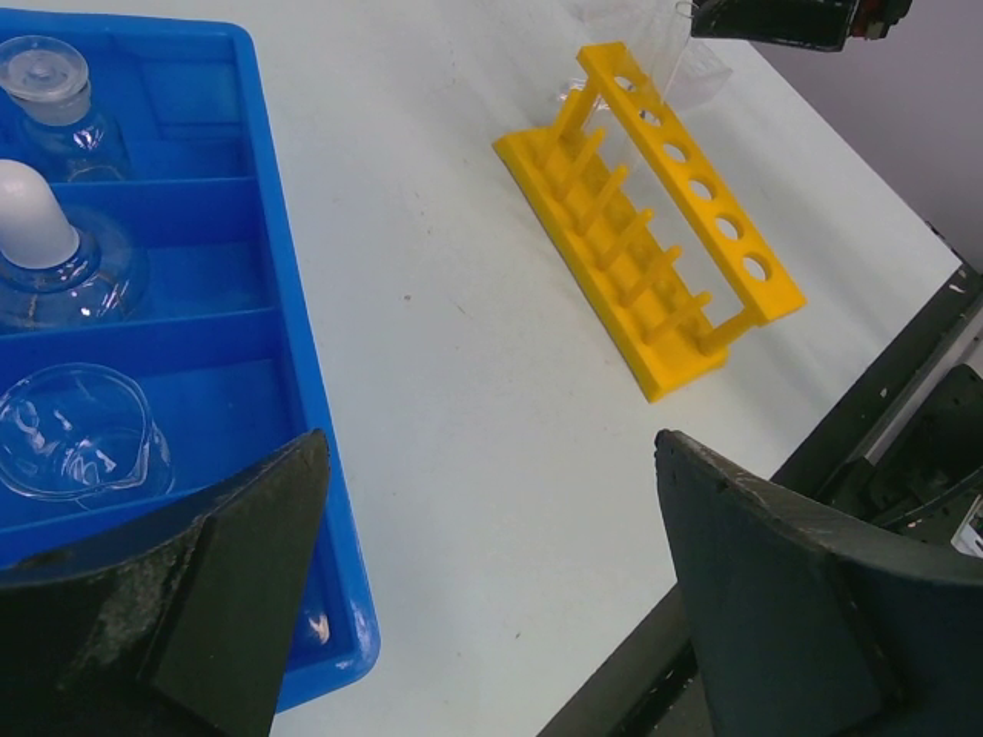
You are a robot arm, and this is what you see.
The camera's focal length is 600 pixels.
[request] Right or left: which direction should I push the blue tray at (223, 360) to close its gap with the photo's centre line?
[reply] Right
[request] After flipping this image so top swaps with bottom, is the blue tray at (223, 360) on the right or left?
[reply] Left
